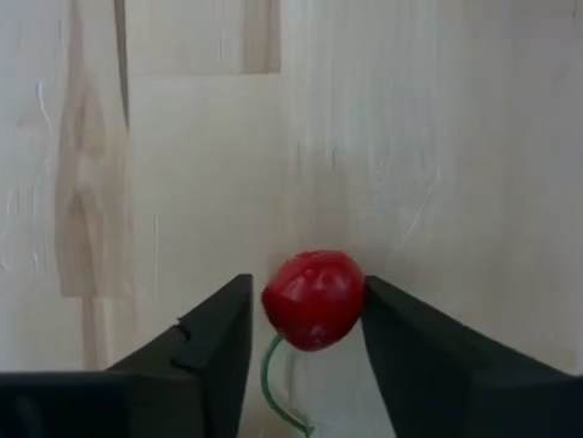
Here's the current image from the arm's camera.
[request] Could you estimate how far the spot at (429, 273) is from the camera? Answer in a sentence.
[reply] I'd say 114 millimetres.
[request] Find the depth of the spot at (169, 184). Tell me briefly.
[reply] Roughly 112 millimetres from the viewpoint.
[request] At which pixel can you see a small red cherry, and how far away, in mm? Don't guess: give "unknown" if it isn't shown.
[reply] (313, 298), 96 millimetres
